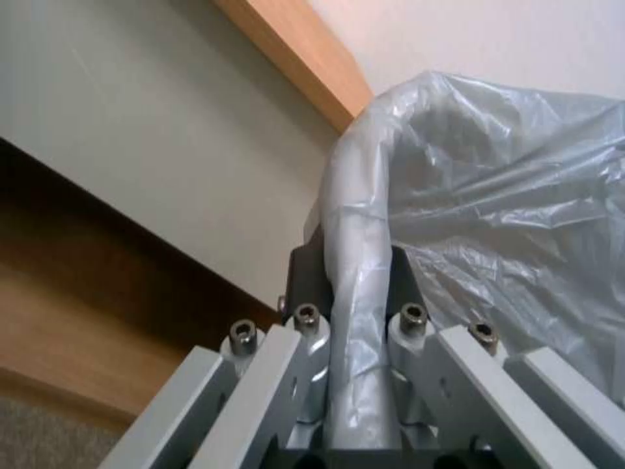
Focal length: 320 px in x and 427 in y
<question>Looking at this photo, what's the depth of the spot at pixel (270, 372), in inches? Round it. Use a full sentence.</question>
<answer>From the lens, the spot at pixel (270, 372) is about 3 in away.</answer>
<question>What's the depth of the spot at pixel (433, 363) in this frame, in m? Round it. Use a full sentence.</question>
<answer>The spot at pixel (433, 363) has a depth from the camera of 0.08 m.</answer>
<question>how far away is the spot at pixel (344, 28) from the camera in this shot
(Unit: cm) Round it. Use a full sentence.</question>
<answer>Looking through the camera, the spot at pixel (344, 28) is about 50 cm away.</answer>
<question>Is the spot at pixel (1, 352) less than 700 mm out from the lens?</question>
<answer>yes</answer>
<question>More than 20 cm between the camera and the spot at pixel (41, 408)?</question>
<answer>yes</answer>
